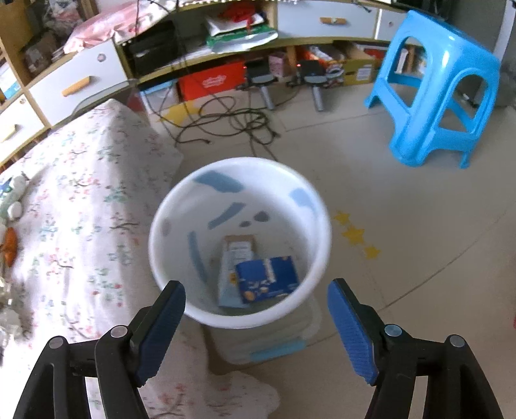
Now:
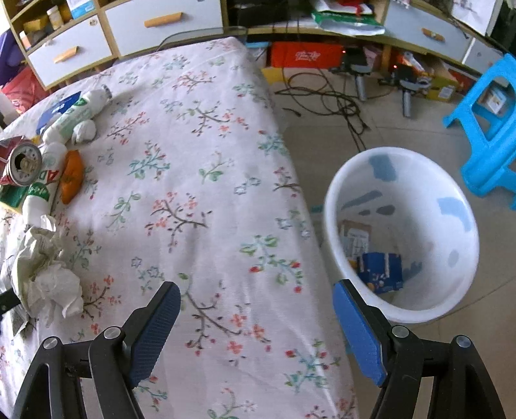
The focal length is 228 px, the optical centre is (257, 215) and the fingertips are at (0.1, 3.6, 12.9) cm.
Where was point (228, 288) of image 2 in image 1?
[83, 308]
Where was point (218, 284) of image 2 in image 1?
[77, 305]
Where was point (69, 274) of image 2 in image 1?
[13, 312]
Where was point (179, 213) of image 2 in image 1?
[60, 261]
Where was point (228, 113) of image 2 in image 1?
[90, 177]
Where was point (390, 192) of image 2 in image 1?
[252, 199]
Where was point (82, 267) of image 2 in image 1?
[20, 307]
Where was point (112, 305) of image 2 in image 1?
[35, 329]
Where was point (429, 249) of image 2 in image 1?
[307, 245]
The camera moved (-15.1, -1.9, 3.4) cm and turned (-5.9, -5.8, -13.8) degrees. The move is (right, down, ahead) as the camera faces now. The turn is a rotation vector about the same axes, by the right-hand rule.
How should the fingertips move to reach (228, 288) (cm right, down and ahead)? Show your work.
In image 1: (83, 308)
Lens distortion: too large to triangulate
Depth ≈ 15.5 cm
Right of the camera ≈ -2.0 cm
Down from the camera ≈ 5.2 cm
From the fingertips = (right, down, depth) - fingertips = (-2.0, 5.2, 15.5) - (0.1, 3.6, 12.9) = (-2.1, 1.6, 2.6) cm
Would closing now pinch that exact spot? no
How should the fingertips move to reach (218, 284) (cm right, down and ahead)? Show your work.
In image 1: (77, 305)
Lens distortion: too large to triangulate
Depth ≈ 15.6 cm
Right of the camera ≈ -2.8 cm
Down from the camera ≈ 4.9 cm
From the fingertips = (right, down, depth) - fingertips = (-2.8, 4.9, 15.6) - (0.1, 3.6, 12.9) = (-2.9, 1.3, 2.7) cm
Would closing now pinch that exact spot? no
